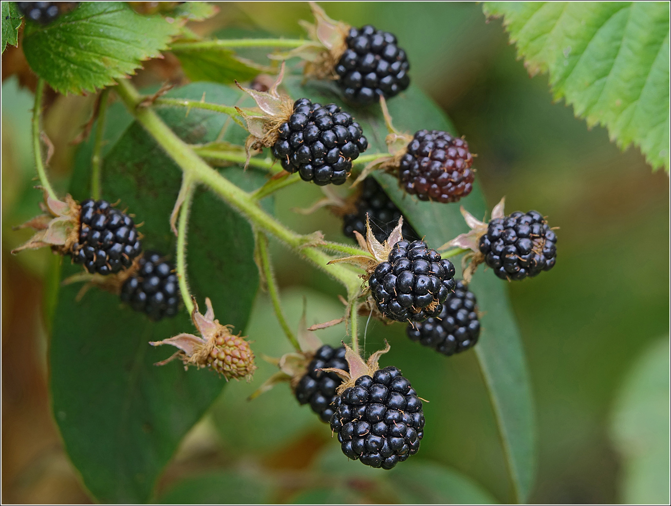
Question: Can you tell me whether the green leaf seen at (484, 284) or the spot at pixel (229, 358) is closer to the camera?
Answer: the spot at pixel (229, 358)

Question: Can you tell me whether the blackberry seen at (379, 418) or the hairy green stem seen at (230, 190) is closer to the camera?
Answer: the blackberry

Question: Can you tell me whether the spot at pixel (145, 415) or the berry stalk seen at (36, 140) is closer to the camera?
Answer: the berry stalk seen at (36, 140)

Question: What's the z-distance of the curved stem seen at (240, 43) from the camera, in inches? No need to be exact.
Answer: 8 inches

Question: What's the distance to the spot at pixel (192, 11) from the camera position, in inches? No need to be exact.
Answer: 8 inches

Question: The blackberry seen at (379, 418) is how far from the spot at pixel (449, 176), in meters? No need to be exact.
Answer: 0.05 meters

